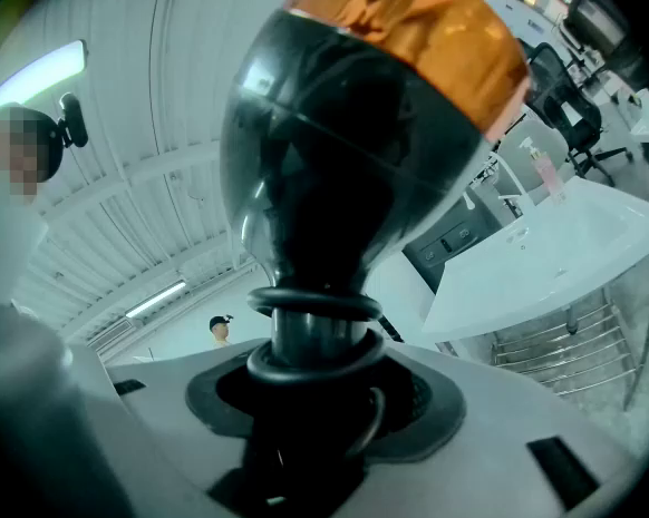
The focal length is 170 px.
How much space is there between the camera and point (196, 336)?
2922 millimetres

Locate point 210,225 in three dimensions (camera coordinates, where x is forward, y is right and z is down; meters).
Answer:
(2.201, -1.681, -0.488)

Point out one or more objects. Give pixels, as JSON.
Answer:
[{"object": "barrel", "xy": [362, 119]}]

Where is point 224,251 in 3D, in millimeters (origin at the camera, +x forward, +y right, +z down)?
(2868, -1840, -141)

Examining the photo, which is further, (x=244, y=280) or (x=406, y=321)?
(x=244, y=280)

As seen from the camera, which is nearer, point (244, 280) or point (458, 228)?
point (458, 228)

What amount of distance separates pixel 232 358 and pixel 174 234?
2.680 meters

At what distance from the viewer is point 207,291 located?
311.3cm

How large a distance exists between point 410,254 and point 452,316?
0.613 meters

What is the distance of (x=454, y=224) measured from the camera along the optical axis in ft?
2.525

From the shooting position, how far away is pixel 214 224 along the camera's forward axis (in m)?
2.250

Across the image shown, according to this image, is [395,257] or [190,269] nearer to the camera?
[395,257]

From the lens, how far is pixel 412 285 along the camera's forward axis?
922mm

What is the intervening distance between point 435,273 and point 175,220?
8.947ft

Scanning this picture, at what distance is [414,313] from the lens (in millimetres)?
831

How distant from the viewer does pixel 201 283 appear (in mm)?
3157

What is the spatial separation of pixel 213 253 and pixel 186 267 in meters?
0.539

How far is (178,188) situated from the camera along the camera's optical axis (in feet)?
4.703
